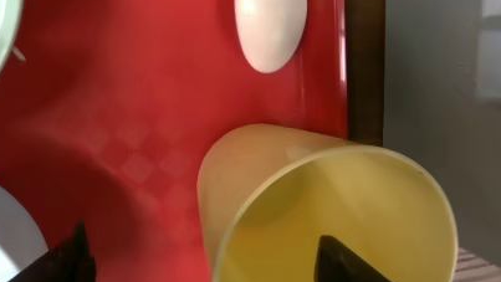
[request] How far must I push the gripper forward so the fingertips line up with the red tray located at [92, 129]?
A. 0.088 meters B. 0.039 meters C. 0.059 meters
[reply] A
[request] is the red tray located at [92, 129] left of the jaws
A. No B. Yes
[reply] B
